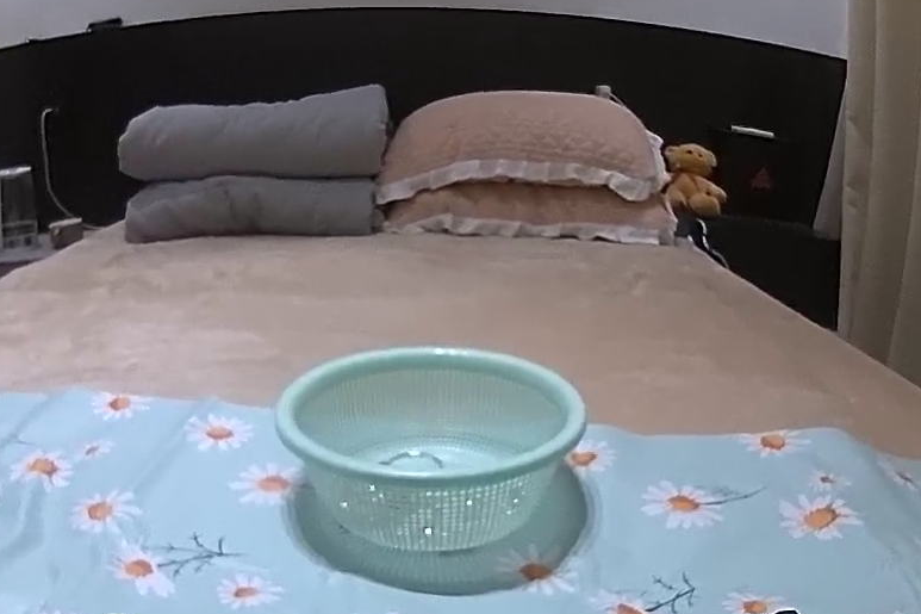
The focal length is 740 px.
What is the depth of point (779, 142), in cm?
190.4
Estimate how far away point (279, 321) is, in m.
0.925
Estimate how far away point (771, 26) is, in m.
1.844
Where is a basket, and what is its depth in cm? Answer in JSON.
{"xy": [422, 446], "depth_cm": 59.2}
